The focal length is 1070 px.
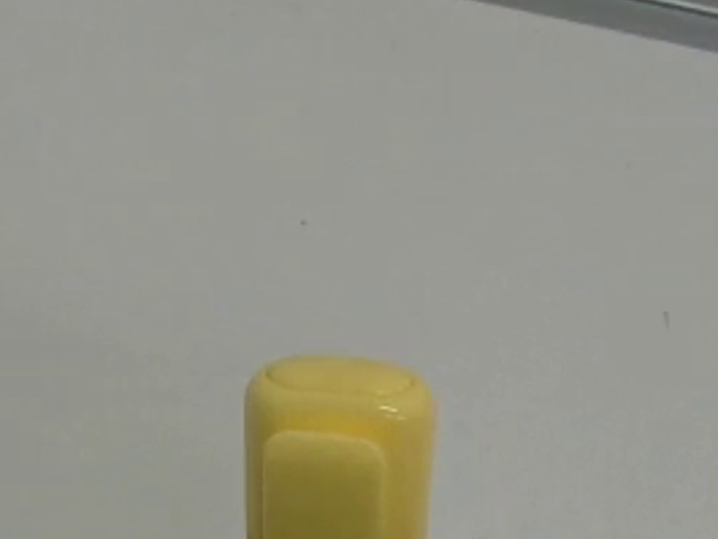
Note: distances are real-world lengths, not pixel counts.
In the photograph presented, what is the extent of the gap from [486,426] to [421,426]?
0.736 ft

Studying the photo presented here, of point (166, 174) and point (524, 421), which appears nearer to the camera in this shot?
point (524, 421)

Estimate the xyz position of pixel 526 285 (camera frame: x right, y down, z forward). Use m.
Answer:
(0.060, 0.007, 0.386)

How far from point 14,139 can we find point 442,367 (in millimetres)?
181

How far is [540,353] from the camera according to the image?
1.207 ft

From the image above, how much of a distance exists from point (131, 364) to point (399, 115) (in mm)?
152

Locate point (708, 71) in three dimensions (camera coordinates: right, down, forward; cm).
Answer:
(14.7, -8.2, 46.5)

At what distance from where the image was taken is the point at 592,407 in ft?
1.171

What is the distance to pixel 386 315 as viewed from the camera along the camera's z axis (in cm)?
37.1

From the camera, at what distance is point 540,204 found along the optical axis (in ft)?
1.344

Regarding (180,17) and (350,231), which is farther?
(180,17)

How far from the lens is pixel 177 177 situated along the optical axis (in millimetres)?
401

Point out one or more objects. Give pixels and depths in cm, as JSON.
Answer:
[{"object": "yellow marker", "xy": [340, 448], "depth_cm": 12.5}]

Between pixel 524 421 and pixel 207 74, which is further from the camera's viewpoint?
pixel 207 74

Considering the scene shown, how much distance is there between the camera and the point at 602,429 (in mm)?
352

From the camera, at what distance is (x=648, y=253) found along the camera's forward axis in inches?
15.77

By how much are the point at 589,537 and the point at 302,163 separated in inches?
6.92

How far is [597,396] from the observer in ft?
1.179
